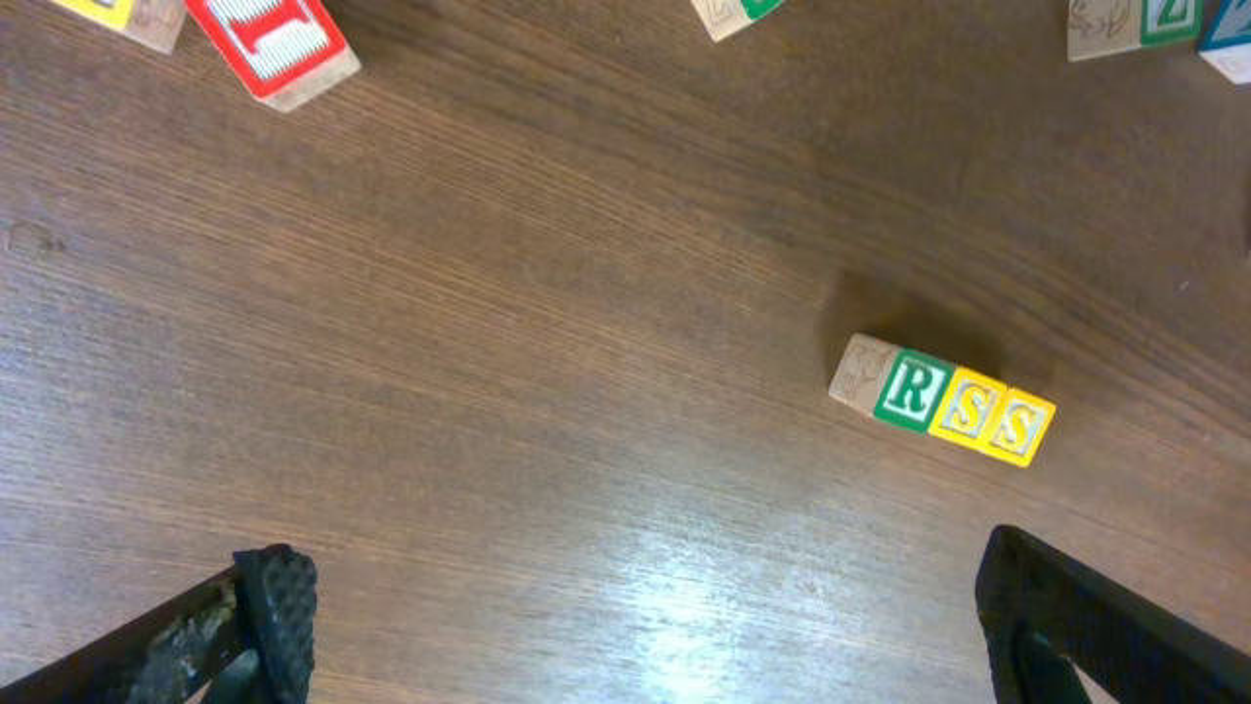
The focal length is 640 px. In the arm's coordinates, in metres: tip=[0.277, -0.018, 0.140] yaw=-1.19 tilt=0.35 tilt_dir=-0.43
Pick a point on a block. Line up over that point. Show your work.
Block: at (857, 384)
Going straight down, the gripper lands at: (519, 357)
Offset right in the picture ≈ 0.137 m
Offset up in the picture ≈ -0.015 m
Picture right, in the arm's axes = (cos(yaw), sin(yaw)) = (cos(-1.19), sin(-1.19)) = (0.372, -0.928)
Picture up, in the arm's axes = (-sin(yaw), cos(yaw)) = (0.928, 0.372)
Move = offset right × picture right + offset up × picture up = 0.137 × (0.372, -0.928) + (-0.015) × (0.928, 0.372) = (0.037, -0.133) m
New position = tip + move = (0.277, -0.018) + (0.037, -0.133) = (0.314, -0.151) m
Distance to move = √(0.037² + (-0.133)²) = 0.138 m
Lined up already (within 0.02 m)? 0.138 ≥ 0.02, so no
